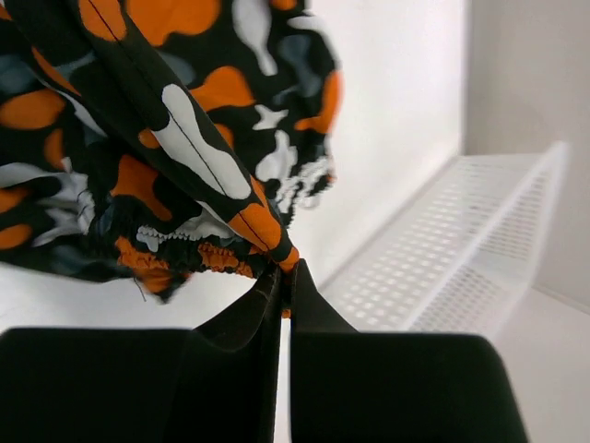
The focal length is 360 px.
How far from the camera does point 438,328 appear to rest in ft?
1.72

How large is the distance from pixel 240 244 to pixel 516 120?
41.2cm

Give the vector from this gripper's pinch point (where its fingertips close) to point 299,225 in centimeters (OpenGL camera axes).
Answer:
(0.3, 1.5, -15.6)

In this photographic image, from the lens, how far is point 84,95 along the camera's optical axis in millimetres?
120

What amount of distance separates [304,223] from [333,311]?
8.62 inches

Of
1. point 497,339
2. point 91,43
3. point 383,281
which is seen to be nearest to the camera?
point 91,43

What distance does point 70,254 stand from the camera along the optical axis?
0.543 ft

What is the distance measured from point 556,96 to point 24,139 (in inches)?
17.80

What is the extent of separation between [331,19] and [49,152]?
0.627ft

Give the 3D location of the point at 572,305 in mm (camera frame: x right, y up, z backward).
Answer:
(395, -125, -526)

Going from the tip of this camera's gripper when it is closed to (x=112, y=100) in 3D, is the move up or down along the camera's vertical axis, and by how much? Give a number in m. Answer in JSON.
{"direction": "up", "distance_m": 0.060}

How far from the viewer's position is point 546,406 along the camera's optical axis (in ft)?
1.49

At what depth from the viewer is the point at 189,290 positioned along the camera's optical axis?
10.25 inches

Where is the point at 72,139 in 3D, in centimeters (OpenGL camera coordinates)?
(-9.8, 3.5, -15.3)

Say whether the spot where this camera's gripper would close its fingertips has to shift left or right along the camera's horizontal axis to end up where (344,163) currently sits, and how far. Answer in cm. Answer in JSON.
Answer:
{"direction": "right", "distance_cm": 4.2}

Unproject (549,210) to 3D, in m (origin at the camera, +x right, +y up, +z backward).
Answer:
(0.309, 0.012, -0.447)

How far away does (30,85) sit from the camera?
0.477ft

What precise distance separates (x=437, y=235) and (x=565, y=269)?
0.29 meters

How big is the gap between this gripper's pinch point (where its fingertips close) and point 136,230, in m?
0.07

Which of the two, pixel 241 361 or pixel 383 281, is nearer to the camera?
pixel 241 361

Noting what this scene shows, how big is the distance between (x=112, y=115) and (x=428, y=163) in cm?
35.1

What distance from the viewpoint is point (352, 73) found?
0.28 m

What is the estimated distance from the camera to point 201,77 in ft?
0.62

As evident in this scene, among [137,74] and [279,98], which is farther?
[279,98]

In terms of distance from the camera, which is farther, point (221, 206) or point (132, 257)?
point (132, 257)

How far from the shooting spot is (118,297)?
22.6cm

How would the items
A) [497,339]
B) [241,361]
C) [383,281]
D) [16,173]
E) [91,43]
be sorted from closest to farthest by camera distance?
[241,361] < [91,43] < [16,173] < [383,281] < [497,339]
